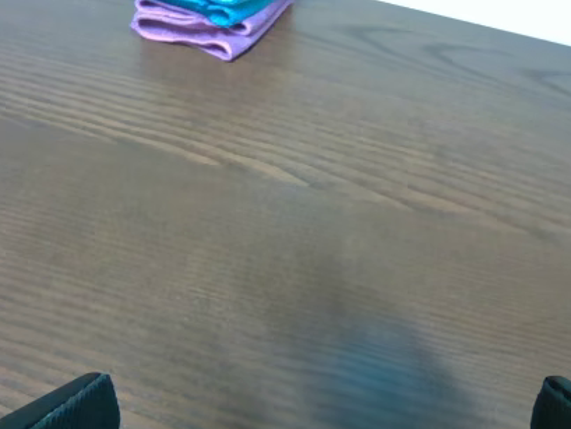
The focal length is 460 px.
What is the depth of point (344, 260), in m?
0.282
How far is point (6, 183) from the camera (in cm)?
28.0
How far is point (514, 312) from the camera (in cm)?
27.7
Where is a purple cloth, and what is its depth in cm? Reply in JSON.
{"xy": [165, 23], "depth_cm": 40.6}
